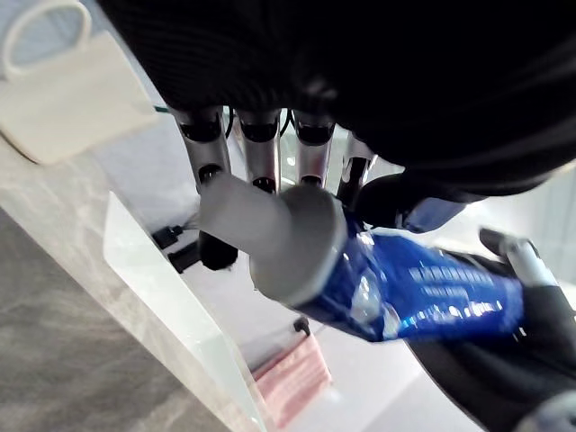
Can you tell if the spot at pixel column 359, row 178 is closer to the camera than the spot at pixel column 157, row 345? Answer yes or no.
=> yes
How far back from the lens is the spot at pixel column 103, row 410 in millimeters? Number only.
=> 238
Which is the more distant of the spot at pixel column 394, row 245 and the spot at pixel column 257, row 325?
=> spot at pixel column 257, row 325
What's the range from the camera to the spot at pixel column 98, row 336 in millimeters? Number only.
=> 217
Guess how far the spot at pixel column 82, row 325 is from the lens. Report lengths in millimeters. Number only.
=> 208
Now find how far the spot at pixel column 257, row 325 is from the spot at pixel column 157, row 345. Report lengths in millimeters. Number only.
=> 724
